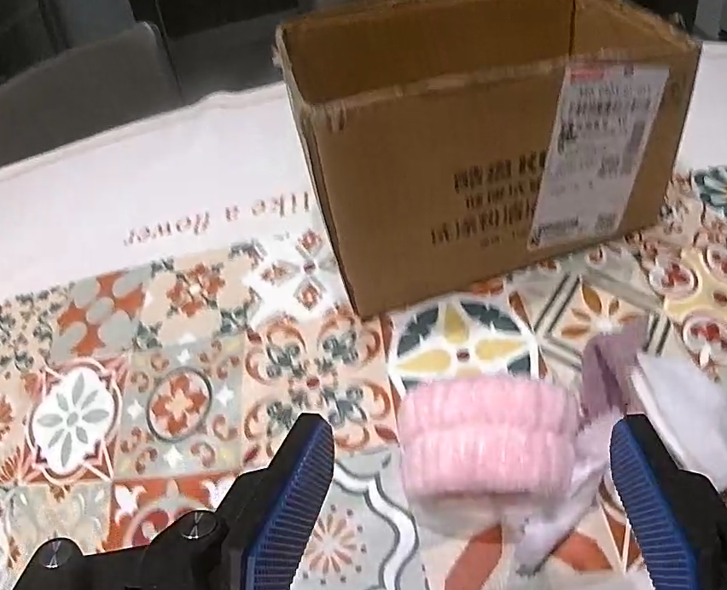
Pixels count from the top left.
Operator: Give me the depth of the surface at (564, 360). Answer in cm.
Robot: Roughly 28.6 cm.
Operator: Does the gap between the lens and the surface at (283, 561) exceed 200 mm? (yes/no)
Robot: No
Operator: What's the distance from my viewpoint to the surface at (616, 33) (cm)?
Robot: Looks like 30.7 cm.
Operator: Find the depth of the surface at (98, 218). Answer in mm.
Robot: The camera is 481 mm from the surface at (98, 218).
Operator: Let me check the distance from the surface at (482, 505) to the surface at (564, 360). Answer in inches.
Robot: Approximately 3.9 in.
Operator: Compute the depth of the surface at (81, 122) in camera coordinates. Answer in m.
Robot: Maybe 0.638 m.
